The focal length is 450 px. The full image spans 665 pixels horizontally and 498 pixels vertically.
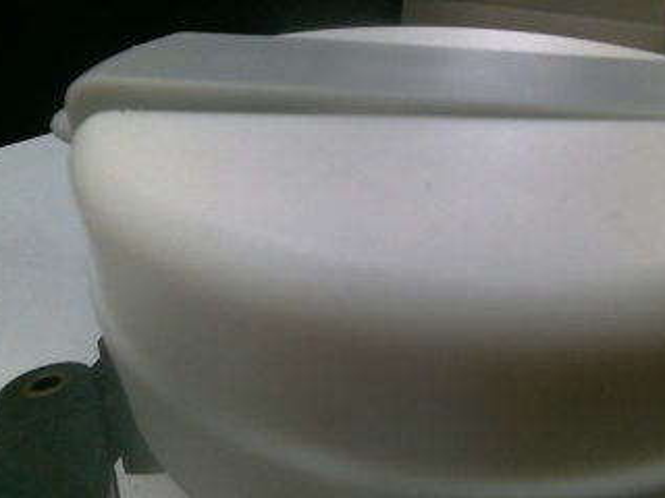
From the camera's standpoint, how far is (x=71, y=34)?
737mm

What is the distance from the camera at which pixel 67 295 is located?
23.1 cm

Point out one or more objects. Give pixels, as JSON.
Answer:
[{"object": "lid", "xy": [439, 281]}]

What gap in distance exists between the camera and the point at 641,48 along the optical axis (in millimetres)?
1095

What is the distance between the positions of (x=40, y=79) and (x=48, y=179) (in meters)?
0.515

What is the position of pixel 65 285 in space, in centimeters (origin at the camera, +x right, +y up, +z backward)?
(-13.6, -1.9, -23.8)

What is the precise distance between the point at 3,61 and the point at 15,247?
593 millimetres

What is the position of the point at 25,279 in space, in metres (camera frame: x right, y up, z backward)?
(-0.159, -0.016, -0.243)

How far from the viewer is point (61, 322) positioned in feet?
0.708

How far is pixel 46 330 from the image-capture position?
0.696 feet

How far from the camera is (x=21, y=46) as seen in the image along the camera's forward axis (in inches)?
27.62

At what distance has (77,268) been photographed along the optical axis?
24.9cm

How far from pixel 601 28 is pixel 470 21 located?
0.371m

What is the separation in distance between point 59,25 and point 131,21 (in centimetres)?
11.3

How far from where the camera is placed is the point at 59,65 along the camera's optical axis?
740 millimetres
